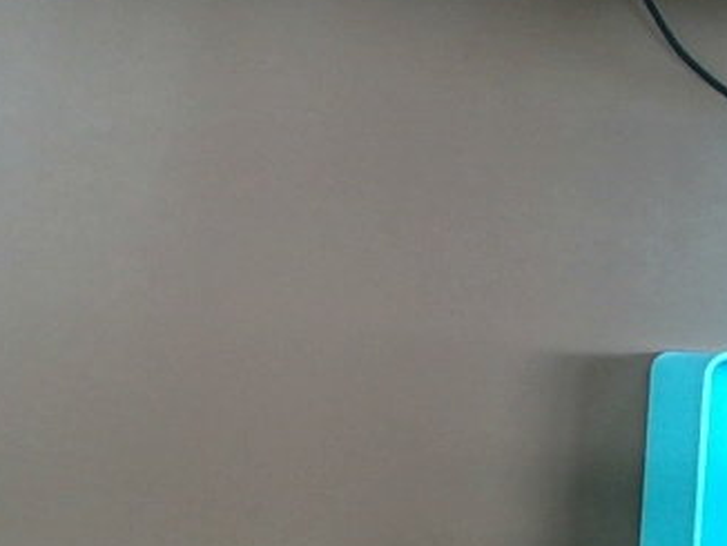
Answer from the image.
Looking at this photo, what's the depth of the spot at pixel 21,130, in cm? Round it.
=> 55 cm
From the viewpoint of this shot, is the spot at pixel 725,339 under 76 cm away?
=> Yes
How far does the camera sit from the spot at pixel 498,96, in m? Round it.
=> 0.57 m
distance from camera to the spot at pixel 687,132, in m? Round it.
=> 0.58 m
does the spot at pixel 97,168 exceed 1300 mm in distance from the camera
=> No
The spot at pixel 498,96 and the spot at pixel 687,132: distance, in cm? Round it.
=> 13 cm
